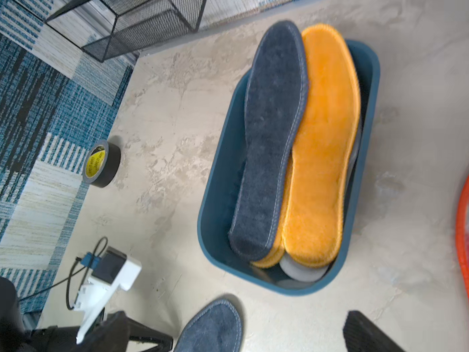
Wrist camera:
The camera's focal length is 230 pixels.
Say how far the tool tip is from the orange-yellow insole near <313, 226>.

I'd put it at 6.5 inches.

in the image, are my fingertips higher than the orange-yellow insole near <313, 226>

No.

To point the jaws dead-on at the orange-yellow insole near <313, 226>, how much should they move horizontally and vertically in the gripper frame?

The gripper should go 3.1 inches right and 1.7 inches down.

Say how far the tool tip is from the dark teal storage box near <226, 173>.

I'd put it at 8.6 inches.

